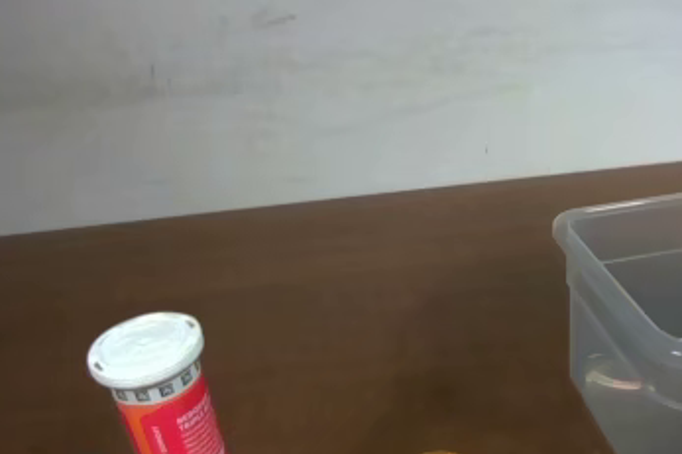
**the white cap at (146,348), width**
The white cap at (146,348) is approximately 3.4cm in width.

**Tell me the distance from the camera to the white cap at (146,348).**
The range from the camera to the white cap at (146,348) is 19.7cm.

